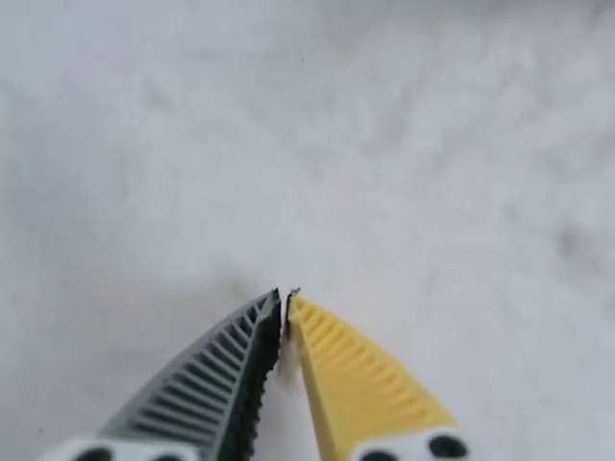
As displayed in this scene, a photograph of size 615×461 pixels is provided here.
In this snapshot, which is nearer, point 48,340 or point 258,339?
point 258,339

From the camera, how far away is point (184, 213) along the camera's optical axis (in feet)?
0.515

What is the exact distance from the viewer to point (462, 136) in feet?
0.485

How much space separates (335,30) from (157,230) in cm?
9.9

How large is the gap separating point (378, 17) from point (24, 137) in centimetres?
14.4

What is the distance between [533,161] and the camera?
0.143 m

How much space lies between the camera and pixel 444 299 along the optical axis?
13.9cm

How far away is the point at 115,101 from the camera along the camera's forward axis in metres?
0.169

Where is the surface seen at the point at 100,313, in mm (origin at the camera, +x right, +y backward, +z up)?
(-74, -155, -29)

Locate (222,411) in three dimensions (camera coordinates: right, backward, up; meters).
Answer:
(-0.017, -0.087, -0.036)

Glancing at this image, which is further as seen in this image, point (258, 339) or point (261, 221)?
point (261, 221)

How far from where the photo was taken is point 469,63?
5.98 inches

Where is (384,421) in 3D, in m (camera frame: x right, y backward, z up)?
(0.015, -0.085, -0.037)

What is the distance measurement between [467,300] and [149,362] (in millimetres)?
108

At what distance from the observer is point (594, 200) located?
0.455 ft

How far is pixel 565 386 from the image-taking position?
13.1cm

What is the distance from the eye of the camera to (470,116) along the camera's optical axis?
5.85 inches

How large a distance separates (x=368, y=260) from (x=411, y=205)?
0.024 m

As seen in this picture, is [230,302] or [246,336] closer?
[246,336]

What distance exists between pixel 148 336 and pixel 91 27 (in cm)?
12.6

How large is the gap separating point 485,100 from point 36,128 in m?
0.169
